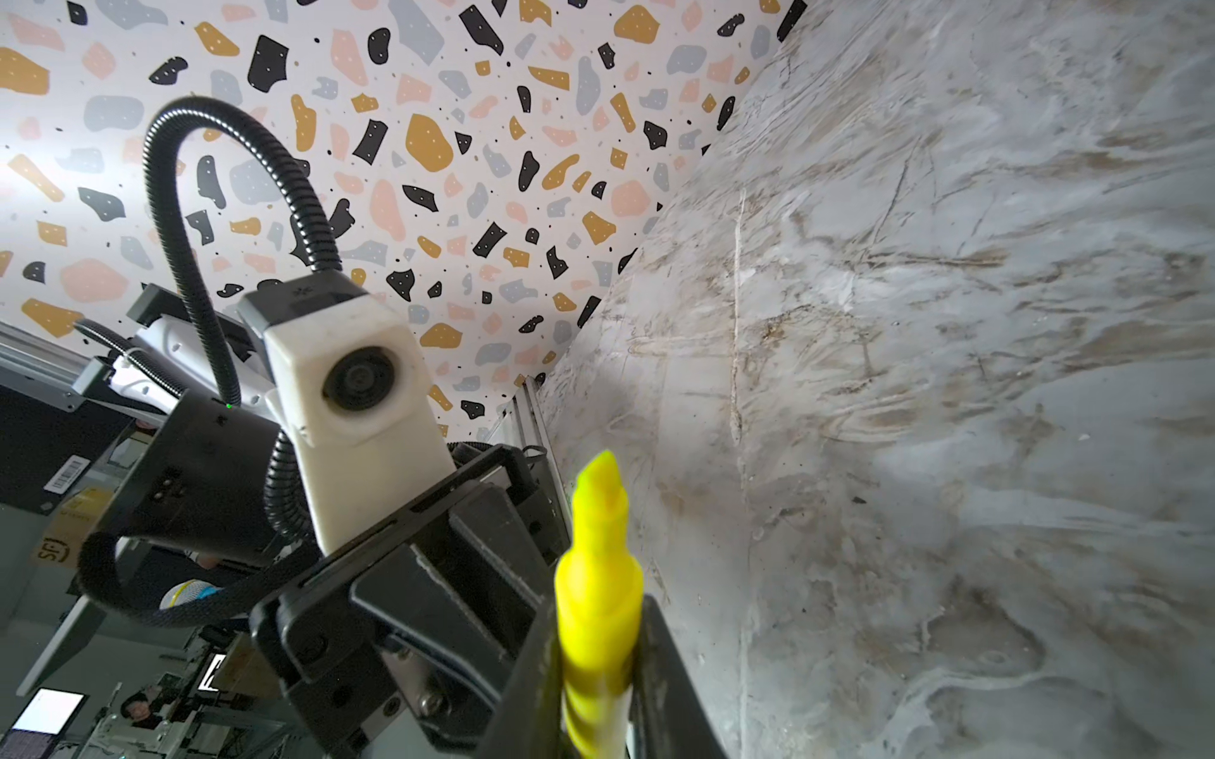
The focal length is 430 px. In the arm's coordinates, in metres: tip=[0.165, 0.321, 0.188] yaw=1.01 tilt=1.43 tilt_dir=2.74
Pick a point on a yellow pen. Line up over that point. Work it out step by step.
Yellow pen: pixel (601, 583)
Spot straight below the gripper: (916, 757)
Error right in the image ≈ 0.027 m (measured parallel to the ground, though from here the point appears left of the landing spot)
Error up in the image ≈ -0.010 m (measured parallel to the ground, though from here the point appears above the landing spot)
Image right, in the arm's axes = (cos(yaw), sin(yaw)) = (cos(1.01), sin(1.01)) = (0.532, 0.847)
Image up, in the arm's axes = (-sin(yaw), cos(yaw)) = (-0.847, 0.532)
Move = error right * image right + error up * image up = 0.027 * (0.532, 0.847) + (-0.010) * (-0.847, 0.532) = (0.023, 0.018) m
New position = tip + move = (0.165, 0.321) + (0.023, 0.018) = (0.188, 0.339) m
Length of the move = sqrt(0.023^2 + 0.018^2) = 0.029 m
Lined up before moving (within 0.02 m)? 0.029 >= 0.02, so no
